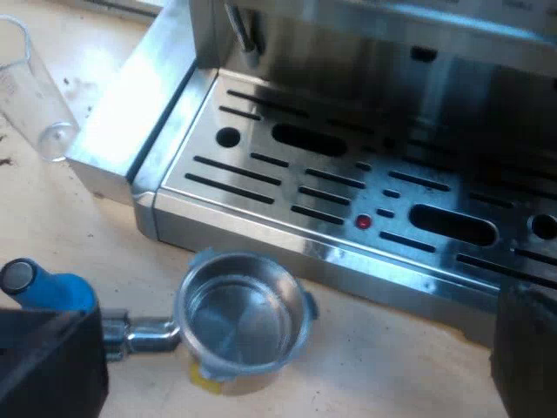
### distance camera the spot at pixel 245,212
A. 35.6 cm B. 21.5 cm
A

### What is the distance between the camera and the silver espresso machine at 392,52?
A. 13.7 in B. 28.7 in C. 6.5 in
A

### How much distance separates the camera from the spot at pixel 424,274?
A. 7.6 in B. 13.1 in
B

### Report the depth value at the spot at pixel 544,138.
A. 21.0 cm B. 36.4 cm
B

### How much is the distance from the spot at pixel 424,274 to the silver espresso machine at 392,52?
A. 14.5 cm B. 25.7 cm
A

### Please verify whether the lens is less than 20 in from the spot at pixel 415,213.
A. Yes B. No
A

